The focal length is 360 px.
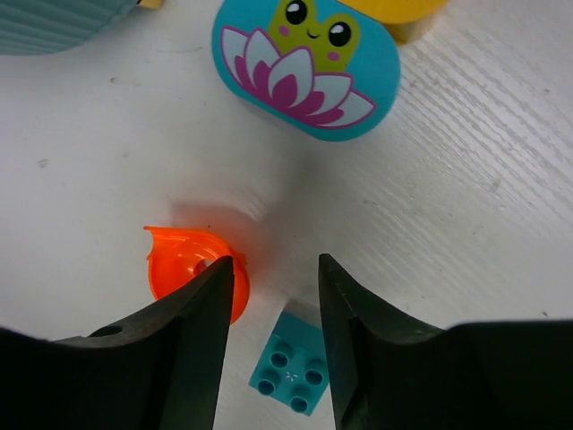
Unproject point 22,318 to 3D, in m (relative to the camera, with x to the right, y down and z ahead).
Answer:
(-0.158, 0.060, 0.208)

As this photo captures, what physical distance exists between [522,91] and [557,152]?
0.085 ft

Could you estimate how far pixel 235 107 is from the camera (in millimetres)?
149

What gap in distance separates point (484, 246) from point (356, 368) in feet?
0.352

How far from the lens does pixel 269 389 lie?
155mm

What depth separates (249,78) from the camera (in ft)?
0.377

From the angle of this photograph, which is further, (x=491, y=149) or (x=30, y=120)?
(x=30, y=120)

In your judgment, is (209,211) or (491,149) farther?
(209,211)

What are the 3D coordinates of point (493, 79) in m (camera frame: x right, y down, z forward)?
(0.074, -0.050, 0.126)

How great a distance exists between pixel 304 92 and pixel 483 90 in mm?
68

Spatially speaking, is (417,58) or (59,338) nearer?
(417,58)

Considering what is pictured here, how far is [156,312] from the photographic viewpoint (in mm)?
88

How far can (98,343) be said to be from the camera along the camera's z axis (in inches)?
2.40

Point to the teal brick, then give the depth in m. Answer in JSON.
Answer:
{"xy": [291, 367], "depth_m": 0.151}

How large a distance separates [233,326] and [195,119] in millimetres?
100

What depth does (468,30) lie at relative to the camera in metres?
0.124

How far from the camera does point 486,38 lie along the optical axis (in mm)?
124

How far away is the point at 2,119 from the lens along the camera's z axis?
177 mm
